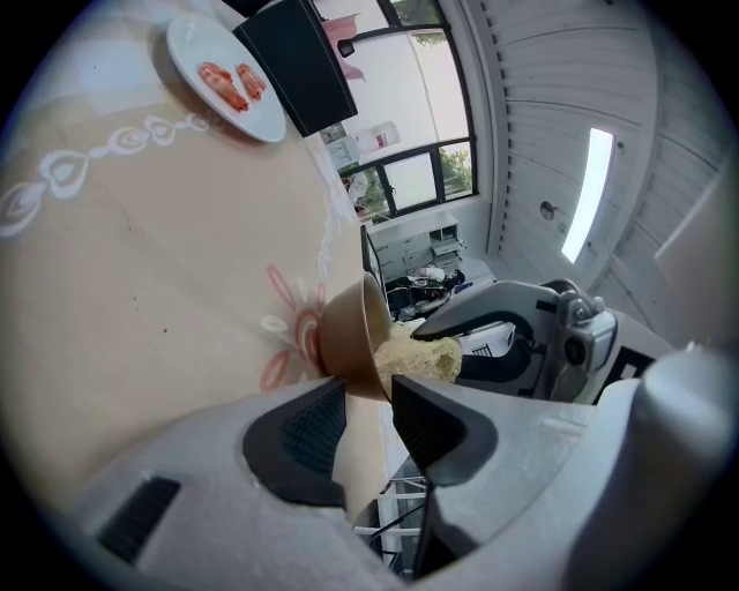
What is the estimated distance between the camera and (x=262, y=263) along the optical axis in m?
0.099

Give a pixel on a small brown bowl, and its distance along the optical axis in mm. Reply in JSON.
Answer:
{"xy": [350, 336], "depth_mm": 116}

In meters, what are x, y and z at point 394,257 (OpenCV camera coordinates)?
(0.373, -0.493, 2.635)

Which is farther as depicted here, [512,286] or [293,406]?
[512,286]

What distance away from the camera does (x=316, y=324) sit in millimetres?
142

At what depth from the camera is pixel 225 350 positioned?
0.061 metres

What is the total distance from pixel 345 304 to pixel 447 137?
3.066m

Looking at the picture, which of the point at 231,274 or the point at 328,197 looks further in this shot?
the point at 328,197

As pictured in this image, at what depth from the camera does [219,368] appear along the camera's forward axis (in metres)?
0.055

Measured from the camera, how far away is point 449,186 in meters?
2.511

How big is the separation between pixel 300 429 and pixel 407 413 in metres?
0.059

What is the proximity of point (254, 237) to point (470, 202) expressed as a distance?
10.762ft

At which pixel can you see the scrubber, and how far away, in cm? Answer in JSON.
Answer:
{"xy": [418, 357], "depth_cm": 11.0}

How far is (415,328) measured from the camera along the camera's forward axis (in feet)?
0.501

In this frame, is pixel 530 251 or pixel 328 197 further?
pixel 530 251

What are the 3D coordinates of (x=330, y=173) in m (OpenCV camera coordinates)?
(-0.088, -0.261, 0.345)

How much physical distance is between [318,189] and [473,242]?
357.9 centimetres

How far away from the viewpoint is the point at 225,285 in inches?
2.76

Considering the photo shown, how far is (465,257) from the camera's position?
10.782 feet
